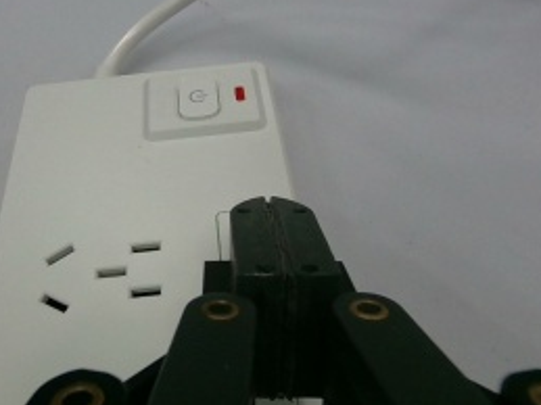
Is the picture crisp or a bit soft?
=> It looks a bit soft and grainy, with little fine detail.
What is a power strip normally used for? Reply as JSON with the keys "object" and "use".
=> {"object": "power strip", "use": "supplying electricity to several plugged-in devices"}
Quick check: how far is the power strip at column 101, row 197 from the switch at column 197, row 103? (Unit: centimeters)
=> They're about 4.3 cm apart.
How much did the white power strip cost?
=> The photo doesn't show a price, so I can't tell what it cost.
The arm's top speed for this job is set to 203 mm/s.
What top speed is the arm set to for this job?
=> 203 mm/s
